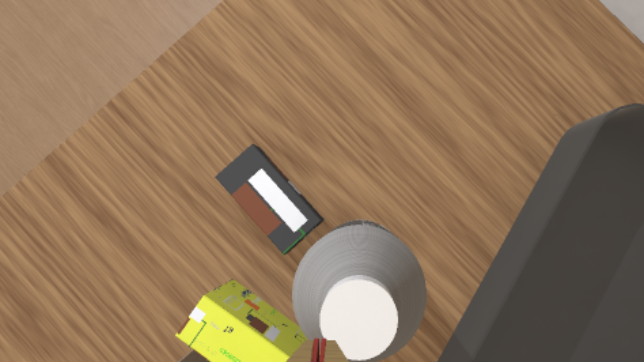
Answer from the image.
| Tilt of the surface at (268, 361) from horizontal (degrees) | 0 |
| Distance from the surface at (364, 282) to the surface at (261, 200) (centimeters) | 17.3 |
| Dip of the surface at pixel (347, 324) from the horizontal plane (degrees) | 0 |
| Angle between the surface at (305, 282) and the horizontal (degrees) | 61 |
